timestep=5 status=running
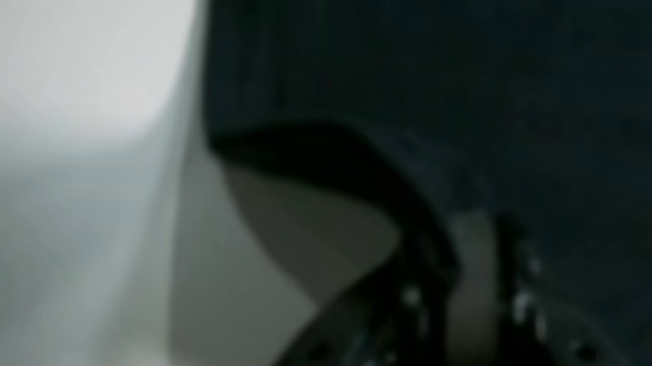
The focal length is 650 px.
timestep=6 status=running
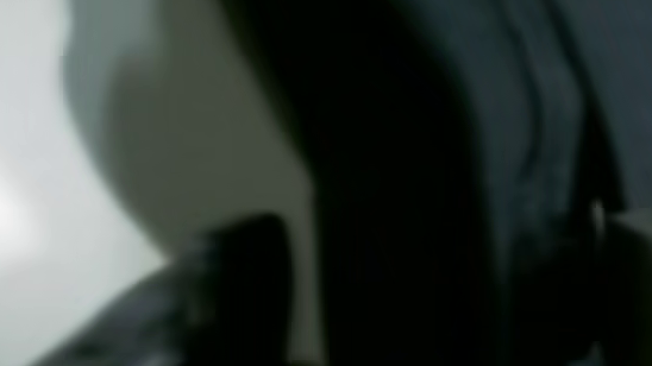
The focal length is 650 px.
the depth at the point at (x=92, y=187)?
around 99 mm

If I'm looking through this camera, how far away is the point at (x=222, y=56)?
around 110 mm

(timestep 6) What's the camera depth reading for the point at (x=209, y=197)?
around 106 mm

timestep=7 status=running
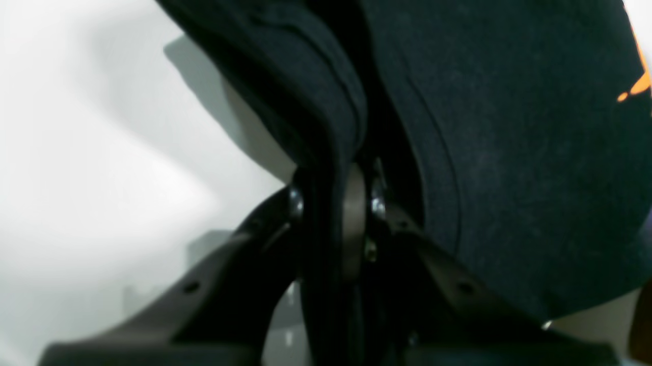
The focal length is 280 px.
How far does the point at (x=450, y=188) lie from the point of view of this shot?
around 142 mm

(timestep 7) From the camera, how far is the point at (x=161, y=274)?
around 121 mm

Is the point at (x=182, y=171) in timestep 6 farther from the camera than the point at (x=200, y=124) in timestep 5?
no

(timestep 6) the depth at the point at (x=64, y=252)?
around 95 mm

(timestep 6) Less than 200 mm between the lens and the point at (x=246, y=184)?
yes

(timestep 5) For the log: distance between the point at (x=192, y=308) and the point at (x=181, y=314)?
around 3 mm

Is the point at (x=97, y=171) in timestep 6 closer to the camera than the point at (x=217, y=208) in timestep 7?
yes

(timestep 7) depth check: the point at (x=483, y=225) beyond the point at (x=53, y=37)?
yes

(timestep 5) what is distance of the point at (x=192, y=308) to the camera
around 167 mm

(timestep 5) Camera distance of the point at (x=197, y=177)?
around 176 mm

